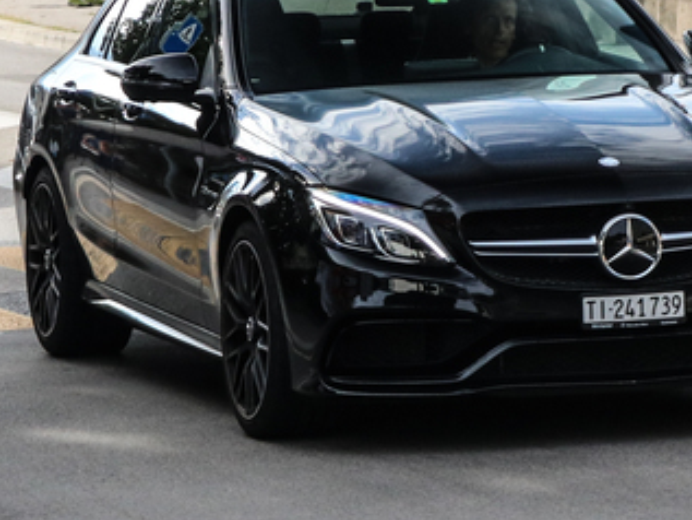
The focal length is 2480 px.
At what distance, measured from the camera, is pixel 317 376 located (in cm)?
701

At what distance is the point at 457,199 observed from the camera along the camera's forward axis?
6.78 m

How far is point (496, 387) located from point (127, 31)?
2648 mm

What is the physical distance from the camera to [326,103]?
24.7 ft

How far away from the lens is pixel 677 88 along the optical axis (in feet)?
25.4

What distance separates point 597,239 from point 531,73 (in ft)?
3.84

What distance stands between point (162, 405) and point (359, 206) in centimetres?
155

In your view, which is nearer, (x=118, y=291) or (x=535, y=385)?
(x=535, y=385)

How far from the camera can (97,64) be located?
9137mm

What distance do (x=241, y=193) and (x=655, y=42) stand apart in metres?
1.70

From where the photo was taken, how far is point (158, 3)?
8747 millimetres

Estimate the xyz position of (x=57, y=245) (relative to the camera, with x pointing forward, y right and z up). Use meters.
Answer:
(9.16, -1.06, 0.05)

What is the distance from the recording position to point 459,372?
6933 millimetres

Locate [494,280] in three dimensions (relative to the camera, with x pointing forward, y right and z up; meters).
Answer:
(6.79, 0.41, -0.06)

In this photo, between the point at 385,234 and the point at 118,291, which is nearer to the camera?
the point at 385,234

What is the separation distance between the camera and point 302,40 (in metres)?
7.97

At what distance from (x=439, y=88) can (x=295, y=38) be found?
591 mm

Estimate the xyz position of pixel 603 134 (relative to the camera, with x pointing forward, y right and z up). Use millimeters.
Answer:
(7085, 738, 360)

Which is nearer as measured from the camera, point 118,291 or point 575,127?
point 575,127

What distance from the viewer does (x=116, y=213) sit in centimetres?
852

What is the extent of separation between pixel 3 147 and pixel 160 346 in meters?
8.15
